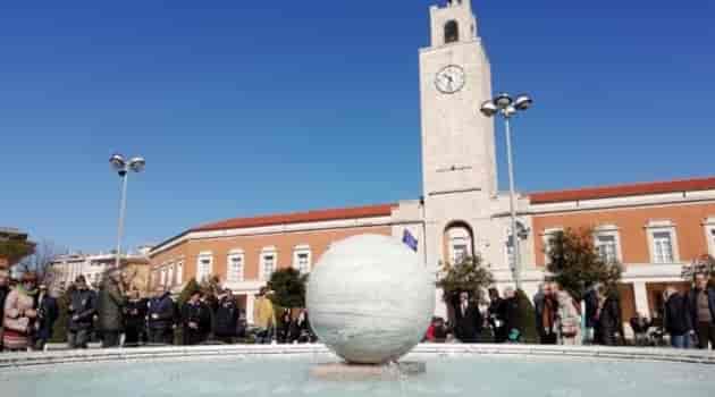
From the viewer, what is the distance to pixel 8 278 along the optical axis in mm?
8484

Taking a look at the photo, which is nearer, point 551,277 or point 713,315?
point 713,315

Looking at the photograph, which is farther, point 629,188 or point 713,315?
point 629,188

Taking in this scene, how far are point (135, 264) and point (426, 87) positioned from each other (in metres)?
51.4

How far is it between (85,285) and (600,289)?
1114 cm

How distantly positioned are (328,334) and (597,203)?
3077cm

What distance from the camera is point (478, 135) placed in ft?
114

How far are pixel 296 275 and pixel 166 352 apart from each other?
87.7 feet

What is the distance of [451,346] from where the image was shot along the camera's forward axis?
9172 millimetres

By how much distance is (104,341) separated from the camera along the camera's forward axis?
971 cm

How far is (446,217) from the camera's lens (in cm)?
3453

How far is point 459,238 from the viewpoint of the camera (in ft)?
113

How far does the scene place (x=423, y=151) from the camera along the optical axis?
119 ft

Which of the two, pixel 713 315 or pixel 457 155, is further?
pixel 457 155

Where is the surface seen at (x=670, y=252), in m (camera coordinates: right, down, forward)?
(18.60, 3.21, 30.30)

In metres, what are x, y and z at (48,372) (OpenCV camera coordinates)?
(-3.78, 2.13, 6.22)

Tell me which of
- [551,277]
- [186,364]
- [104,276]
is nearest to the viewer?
[186,364]

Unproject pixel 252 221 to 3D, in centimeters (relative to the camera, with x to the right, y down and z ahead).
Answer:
(-899, 199, 4359)

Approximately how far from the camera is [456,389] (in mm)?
4988

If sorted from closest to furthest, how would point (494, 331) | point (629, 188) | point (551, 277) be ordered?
point (494, 331) → point (551, 277) → point (629, 188)

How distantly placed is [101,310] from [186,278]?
3518 centimetres

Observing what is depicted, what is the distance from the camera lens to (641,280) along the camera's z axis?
30141 millimetres

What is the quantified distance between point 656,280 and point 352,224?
19.9m
